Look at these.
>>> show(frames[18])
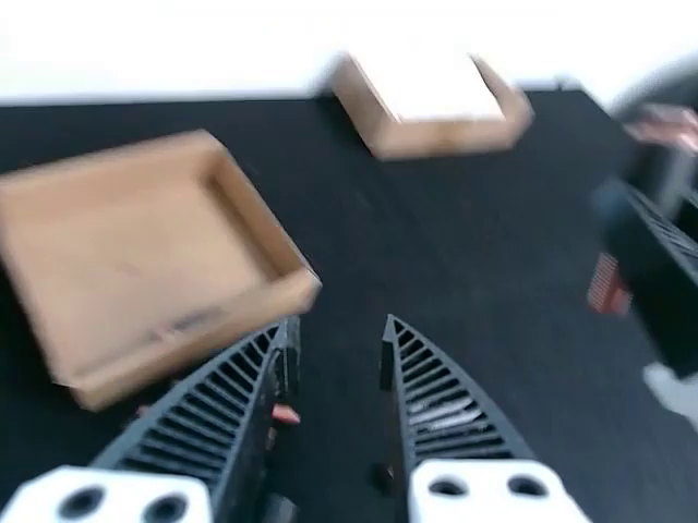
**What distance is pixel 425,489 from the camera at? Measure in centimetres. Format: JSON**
{"estimate_cm": 7.3}

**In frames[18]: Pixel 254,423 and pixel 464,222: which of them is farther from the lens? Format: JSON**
{"estimate": "pixel 464,222"}

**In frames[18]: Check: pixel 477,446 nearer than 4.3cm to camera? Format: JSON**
{"estimate": false}

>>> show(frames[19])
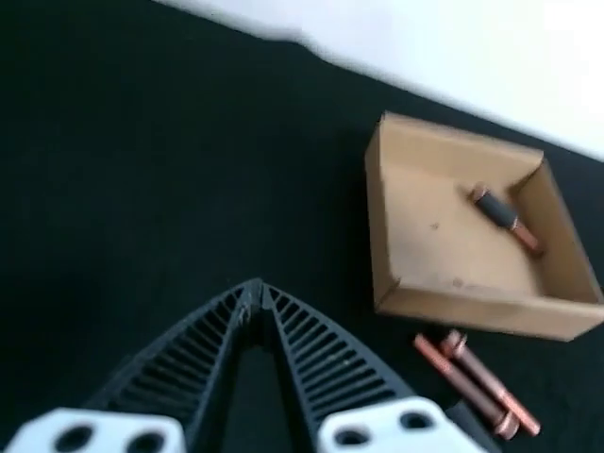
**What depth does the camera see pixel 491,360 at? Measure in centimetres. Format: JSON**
{"estimate_cm": 26.9}

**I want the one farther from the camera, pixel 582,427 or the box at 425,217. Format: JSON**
{"estimate": "box at 425,217"}

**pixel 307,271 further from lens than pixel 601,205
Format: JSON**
{"estimate": false}

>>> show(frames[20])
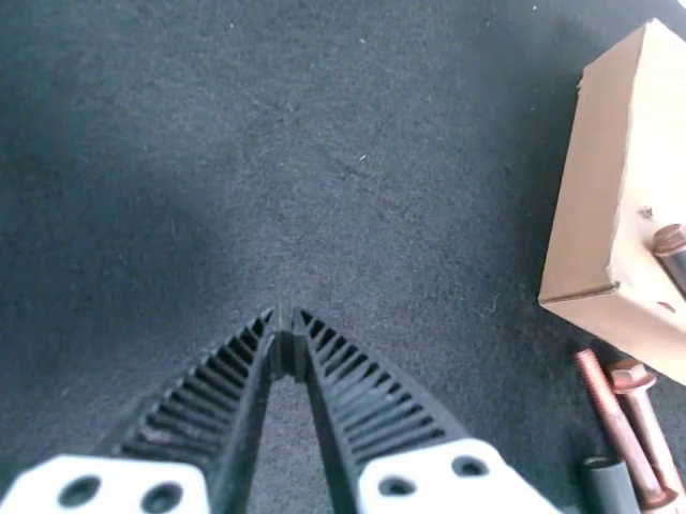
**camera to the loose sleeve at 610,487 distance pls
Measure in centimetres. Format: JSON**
{"estimate_cm": 18.0}

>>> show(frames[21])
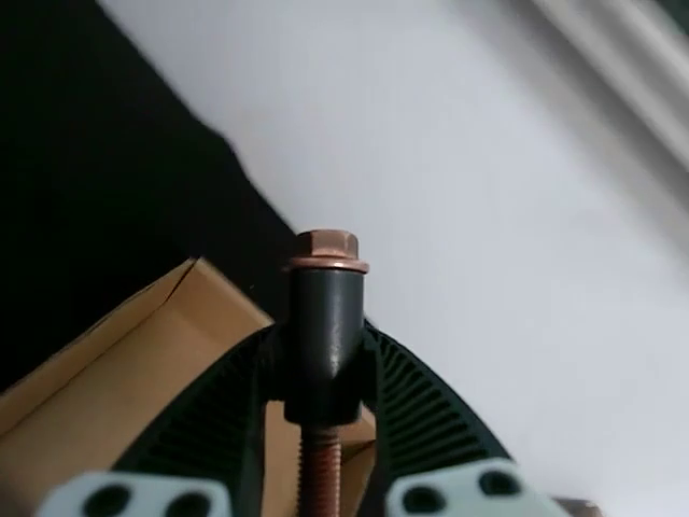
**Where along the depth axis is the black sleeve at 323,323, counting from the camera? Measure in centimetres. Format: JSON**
{"estimate_cm": 11.5}

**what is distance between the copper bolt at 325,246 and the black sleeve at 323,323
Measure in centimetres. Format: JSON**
{"estimate_cm": 1.9}

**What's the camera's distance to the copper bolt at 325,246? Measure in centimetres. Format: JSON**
{"estimate_cm": 11.9}

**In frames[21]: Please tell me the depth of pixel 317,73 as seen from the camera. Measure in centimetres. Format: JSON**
{"estimate_cm": 33.2}

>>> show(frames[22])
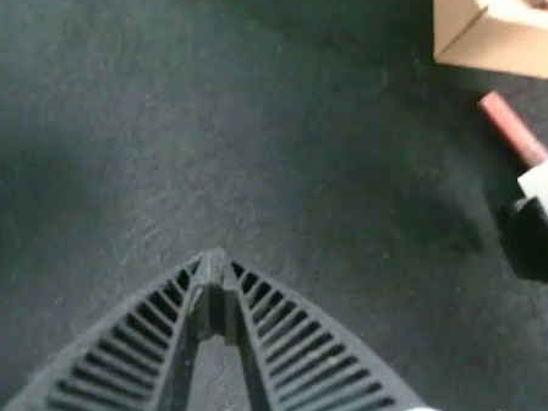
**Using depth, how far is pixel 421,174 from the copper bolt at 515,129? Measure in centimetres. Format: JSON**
{"estimate_cm": 4.3}

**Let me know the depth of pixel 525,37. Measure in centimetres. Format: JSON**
{"estimate_cm": 20.9}

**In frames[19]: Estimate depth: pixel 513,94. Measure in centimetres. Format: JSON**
{"estimate_cm": 42.7}

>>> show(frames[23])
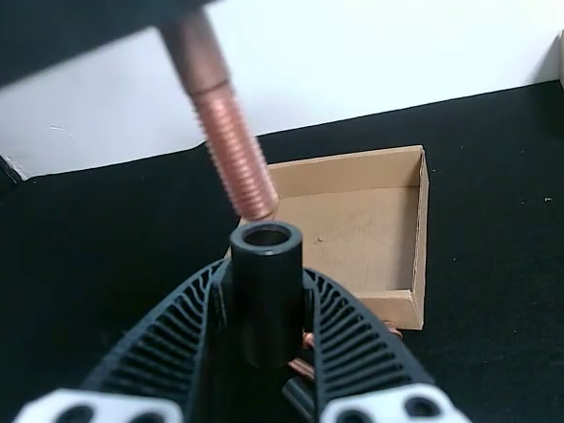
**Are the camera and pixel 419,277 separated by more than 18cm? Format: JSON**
{"estimate": true}

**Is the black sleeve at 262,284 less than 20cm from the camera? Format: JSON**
{"estimate": true}

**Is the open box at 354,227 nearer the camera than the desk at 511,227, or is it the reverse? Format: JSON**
{"estimate": "desk"}

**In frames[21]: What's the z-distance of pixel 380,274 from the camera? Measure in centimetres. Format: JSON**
{"estimate_cm": 37.3}

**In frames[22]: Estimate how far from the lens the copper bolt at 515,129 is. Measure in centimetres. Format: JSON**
{"estimate_cm": 21.9}

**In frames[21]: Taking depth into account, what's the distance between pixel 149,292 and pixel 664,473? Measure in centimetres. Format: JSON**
{"estimate_cm": 35.0}

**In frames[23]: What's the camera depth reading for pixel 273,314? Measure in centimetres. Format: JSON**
{"estimate_cm": 11.9}

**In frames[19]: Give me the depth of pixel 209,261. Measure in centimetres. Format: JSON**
{"estimate_cm": 26.0}

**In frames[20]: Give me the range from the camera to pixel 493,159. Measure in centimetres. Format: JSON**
{"estimate_cm": 22.5}

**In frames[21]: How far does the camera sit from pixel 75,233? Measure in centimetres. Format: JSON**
{"estimate_cm": 29.1}

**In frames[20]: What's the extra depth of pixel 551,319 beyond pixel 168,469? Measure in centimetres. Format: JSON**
{"estimate_cm": 13.8}

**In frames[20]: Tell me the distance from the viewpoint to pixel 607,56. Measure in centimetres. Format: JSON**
{"estimate_cm": 26.0}

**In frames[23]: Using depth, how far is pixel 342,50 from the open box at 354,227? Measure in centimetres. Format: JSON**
{"estimate_cm": 19.1}

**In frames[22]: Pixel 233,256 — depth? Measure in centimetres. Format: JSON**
{"estimate_cm": 19.5}

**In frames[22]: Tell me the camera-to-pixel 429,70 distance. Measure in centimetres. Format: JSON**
{"estimate_cm": 22.5}

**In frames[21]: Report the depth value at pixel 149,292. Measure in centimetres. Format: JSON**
{"estimate_cm": 24.8}

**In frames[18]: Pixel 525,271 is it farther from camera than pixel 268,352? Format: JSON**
{"estimate": true}

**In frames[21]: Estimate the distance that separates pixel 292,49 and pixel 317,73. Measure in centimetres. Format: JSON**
{"estimate_cm": 2.4}

